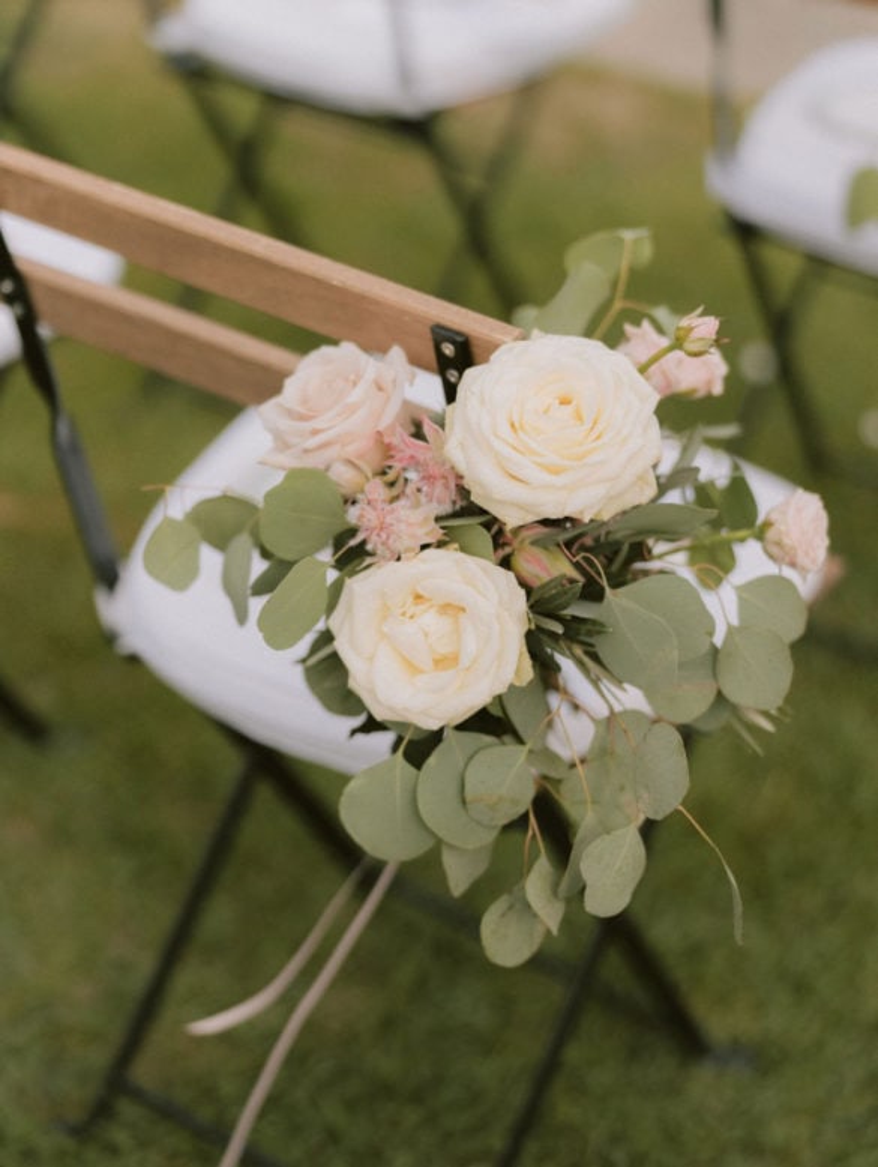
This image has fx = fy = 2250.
[INFO] nearer item, the black metal chair leg near x=173, y=951 vs the cream rose near x=554, y=431: cream rose
[INFO] the blush pink rose near x=338, y=412 width (centimeters): 7.2
[INFO] Euclidean distance the black metal chair leg near x=173, y=951 to the blush pink rose near x=338, y=412 (centimeters): 47.3
[INFO] width of the cream rose near x=554, y=431 (centimeters): 8.6
[INFO] width of the floral arrangement (centimeters): 28.6
